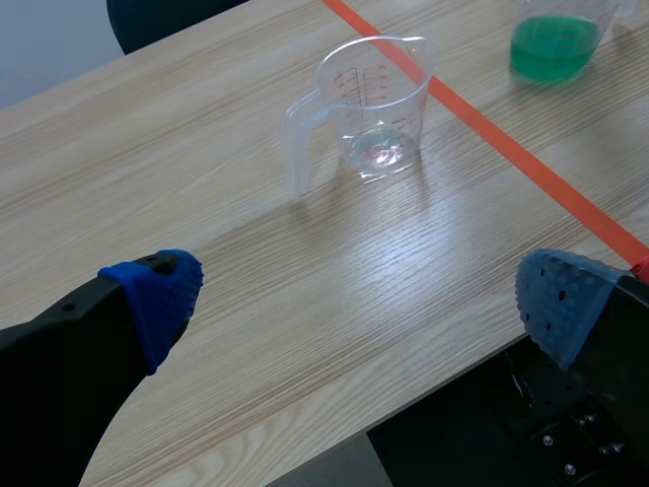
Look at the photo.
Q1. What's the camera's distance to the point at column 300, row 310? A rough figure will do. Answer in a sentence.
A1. In this image, the depth of the point at column 300, row 310 is roughly 0.31 m.

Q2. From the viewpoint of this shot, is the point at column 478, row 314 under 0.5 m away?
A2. Yes.

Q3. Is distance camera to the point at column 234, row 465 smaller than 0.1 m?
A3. No.

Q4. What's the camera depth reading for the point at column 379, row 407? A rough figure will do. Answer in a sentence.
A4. The scene depth at the point at column 379, row 407 is 0.26 m.

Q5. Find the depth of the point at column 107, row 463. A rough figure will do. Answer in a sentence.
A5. Along the camera's viewing axis, the point at column 107, row 463 is 0.27 m out.

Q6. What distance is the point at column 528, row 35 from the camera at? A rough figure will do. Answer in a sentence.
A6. The image puts the point at column 528, row 35 at a depth of 0.37 m.

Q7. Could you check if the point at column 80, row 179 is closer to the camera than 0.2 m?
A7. No.

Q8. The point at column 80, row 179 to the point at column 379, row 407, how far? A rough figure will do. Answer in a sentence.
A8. As the crow flies, the point at column 80, row 179 to the point at column 379, row 407 is 0.40 m.

